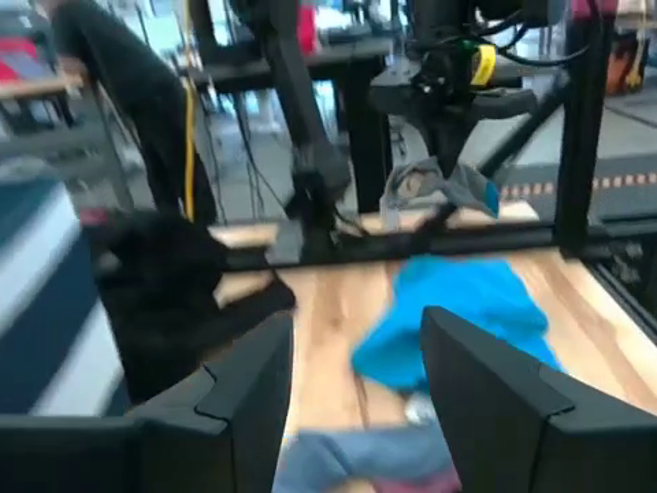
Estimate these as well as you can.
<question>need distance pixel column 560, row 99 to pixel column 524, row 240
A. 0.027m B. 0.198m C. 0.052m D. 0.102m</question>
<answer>B.</answer>
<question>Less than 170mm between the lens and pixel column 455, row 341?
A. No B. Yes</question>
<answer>B.</answer>
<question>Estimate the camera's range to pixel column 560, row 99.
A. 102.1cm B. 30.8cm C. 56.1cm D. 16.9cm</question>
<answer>C.</answer>
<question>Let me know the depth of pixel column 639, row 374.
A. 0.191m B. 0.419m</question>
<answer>B.</answer>
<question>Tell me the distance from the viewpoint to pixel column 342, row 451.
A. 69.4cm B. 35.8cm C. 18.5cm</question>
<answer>B.</answer>
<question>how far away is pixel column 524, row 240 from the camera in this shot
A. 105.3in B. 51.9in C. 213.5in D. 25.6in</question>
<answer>D.</answer>
